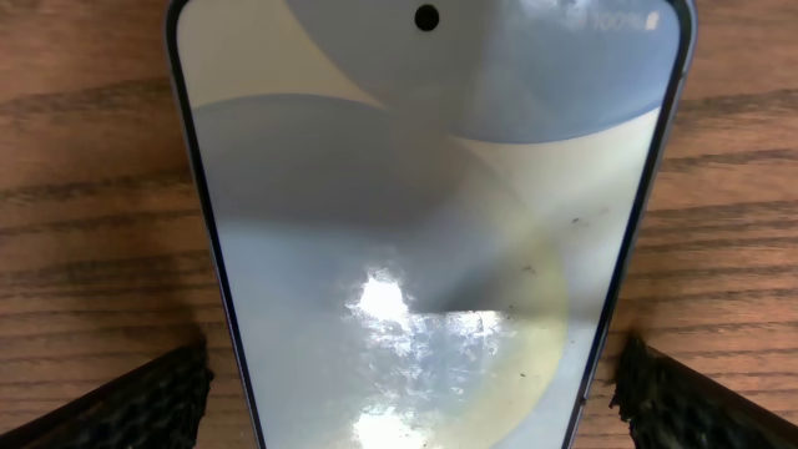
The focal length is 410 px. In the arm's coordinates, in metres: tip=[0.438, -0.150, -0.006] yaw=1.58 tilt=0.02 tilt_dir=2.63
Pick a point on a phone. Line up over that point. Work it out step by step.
Phone: pixel (425, 137)
Going straight down, the gripper lands at: (396, 368)
Gap right in the picture ≈ 0.005 m
Gap up in the picture ≈ 0.057 m
Picture right, in the arm's axes = (cos(yaw), sin(yaw)) = (cos(1.58), sin(1.58)) = (-0.009, 1.000)
Picture up, in the arm's axes = (-sin(yaw), cos(yaw)) = (-1.000, -0.009)
Move = gap right × picture right + gap up × picture up = 0.005 × (-0.009, 1.000) + 0.057 × (-1.000, -0.009) = (-0.057, 0.004) m
Goal = tip + move = (0.438, -0.150) + (-0.057, 0.004) = (0.381, -0.146) m
Distance to move = √((-0.057)² + 0.004²) = 0.057 m
Lined up to begin with (within 0.02 m)? 0.057 ≥ 0.02, so no
